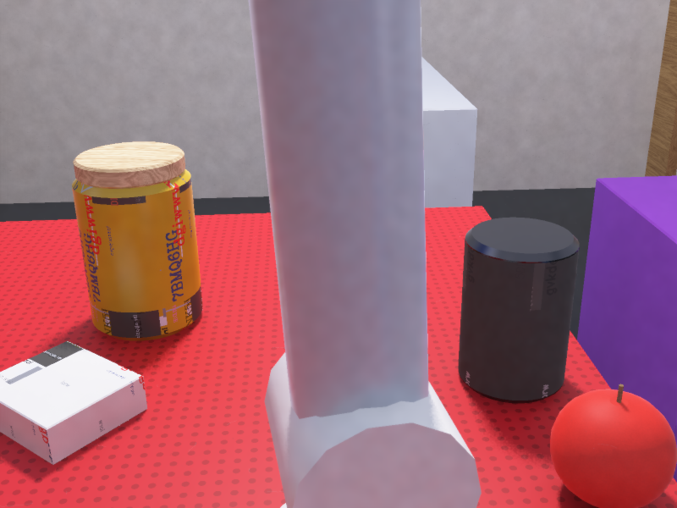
The surface at column 295, row 357 and the can at column 516, row 308 differ in depth, and the closer of them is the surface at column 295, row 357.
As far as I can tell, the box at column 67, row 400 is 48.5 centimeters from the camera.
The image puts the jar at column 138, row 239 at a depth of 57.2 centimeters.
Between the surface at column 595, row 356 and the surface at column 465, row 319, the distance is 167.4 centimeters.
